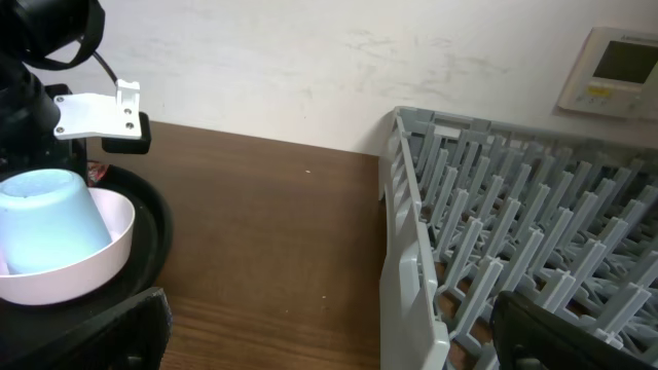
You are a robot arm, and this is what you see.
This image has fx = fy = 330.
Splitting the image down the middle and listing items per half, on which half's list, right or left, does the cup at <53, 230> not appear?
Answer: right
Suppose a toy car drives from the white bowl at <51, 287> straight to the photo's right side. Does it have to cross the middle of the photo?
Answer: yes
